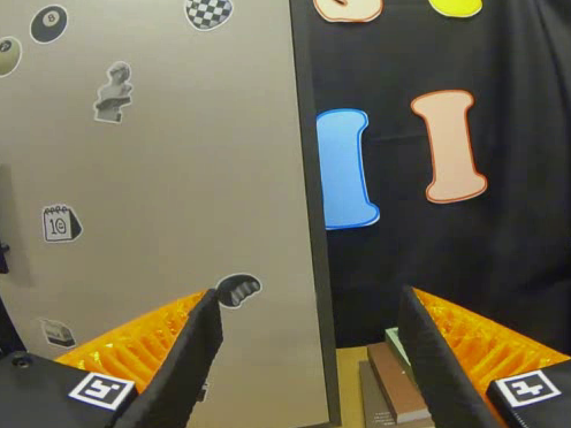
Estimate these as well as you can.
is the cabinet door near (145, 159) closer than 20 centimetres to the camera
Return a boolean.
false
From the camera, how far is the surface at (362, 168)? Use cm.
82.8
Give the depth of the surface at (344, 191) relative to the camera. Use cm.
81.3
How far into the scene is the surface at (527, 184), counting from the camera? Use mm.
783
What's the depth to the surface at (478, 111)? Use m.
0.808
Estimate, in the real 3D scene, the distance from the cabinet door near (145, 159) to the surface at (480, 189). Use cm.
80.6
